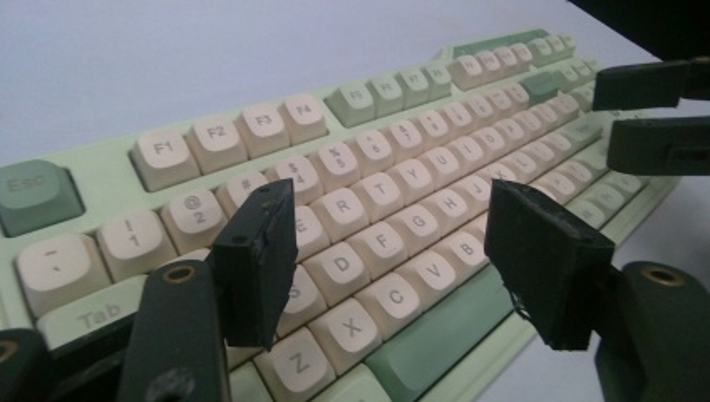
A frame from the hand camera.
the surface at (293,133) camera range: 149 millimetres.
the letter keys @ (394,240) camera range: 133 millimetres.
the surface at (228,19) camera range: 247 millimetres.
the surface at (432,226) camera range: 141 millimetres.
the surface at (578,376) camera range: 152 millimetres.
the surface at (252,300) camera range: 68 millimetres.
